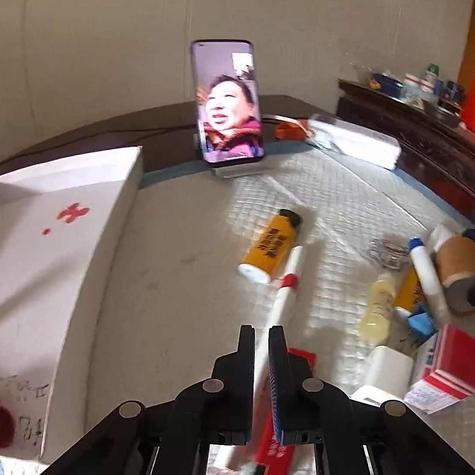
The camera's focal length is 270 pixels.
distance the yellow bottle at pixel (x=269, y=248) to the long white pen at pixel (x=291, y=274) (meters): 0.027
width across the yellow bottle (meters): 0.025
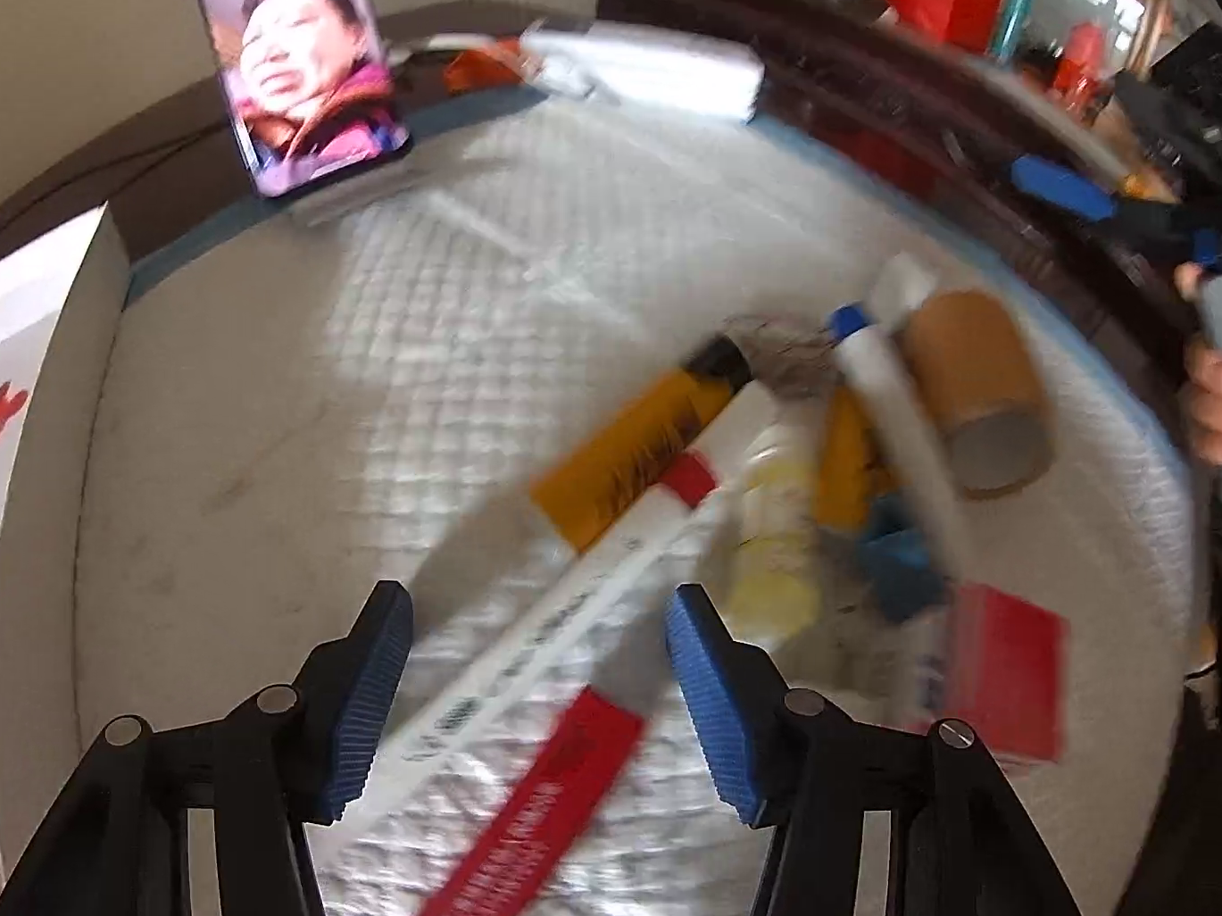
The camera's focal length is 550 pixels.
distance the cardboard roll at pixel (x=973, y=400) to the flat red box at pixel (x=527, y=846) (meters): 0.156
width across the orange tube (meters): 0.019
